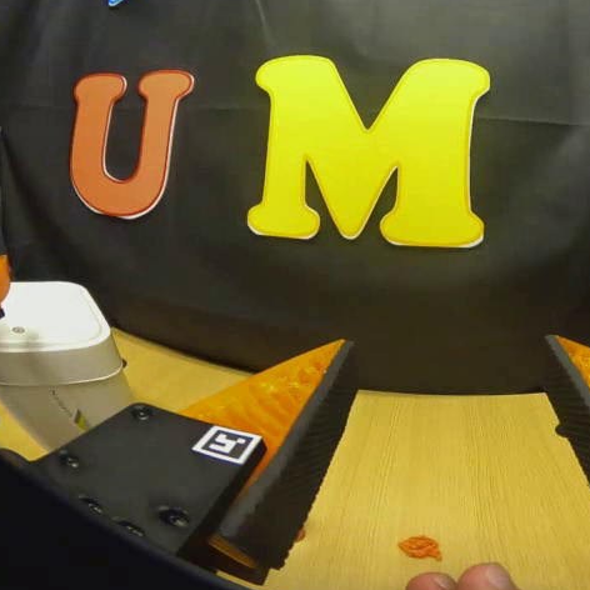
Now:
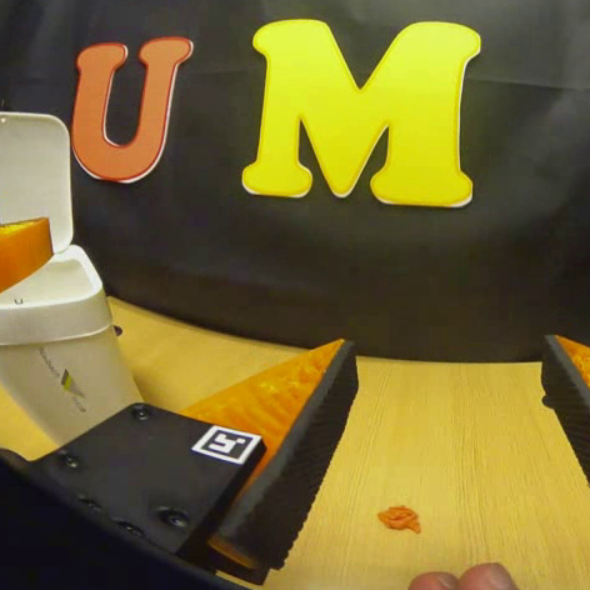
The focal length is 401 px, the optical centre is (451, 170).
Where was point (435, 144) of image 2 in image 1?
[445, 184]
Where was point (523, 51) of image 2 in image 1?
[532, 87]
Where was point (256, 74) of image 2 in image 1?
[260, 112]
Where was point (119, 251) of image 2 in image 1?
[122, 286]
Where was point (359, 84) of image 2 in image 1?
[366, 123]
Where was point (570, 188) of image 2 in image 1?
[581, 225]
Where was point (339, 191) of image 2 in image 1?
[347, 233]
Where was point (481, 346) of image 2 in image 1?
[493, 380]
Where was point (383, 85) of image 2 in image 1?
[391, 125]
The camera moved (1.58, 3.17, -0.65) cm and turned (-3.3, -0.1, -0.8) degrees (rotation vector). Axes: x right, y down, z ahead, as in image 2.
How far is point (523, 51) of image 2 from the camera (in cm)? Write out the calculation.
In image 1: (532, 87)
Lens distortion: too large to triangulate
Depth by eye ≈ 57.5 cm
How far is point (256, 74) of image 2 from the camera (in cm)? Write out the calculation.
In image 1: (260, 112)
Lens distortion: too large to triangulate
Depth by eye ≈ 55.5 cm
